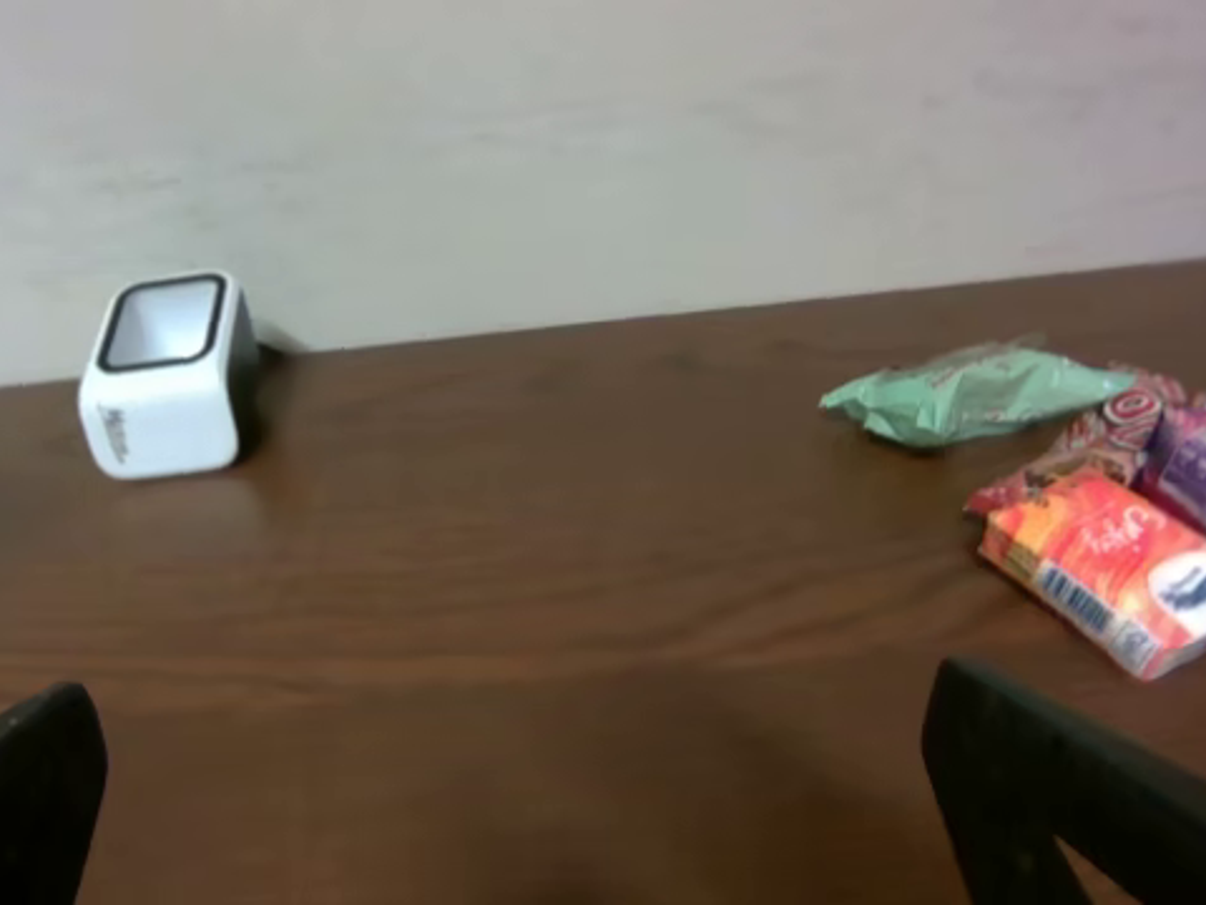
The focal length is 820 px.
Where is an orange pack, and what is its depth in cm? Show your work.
Pixel: (1134, 576)
Edge pixels: (1076, 625), (1162, 510)
Size in pixels = sqrt((1162 - 1076)**2 + (625 - 510)**2) = 144 px
True size ~ 5.6 cm
Distance from the camera = focal length * true size / size in pixels = 820 * 5.6 / 144 = 31.9 cm
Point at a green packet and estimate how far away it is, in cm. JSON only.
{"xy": [993, 388], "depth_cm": 40.3}
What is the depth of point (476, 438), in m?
0.488
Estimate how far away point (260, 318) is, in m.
0.615
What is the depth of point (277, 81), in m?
0.528
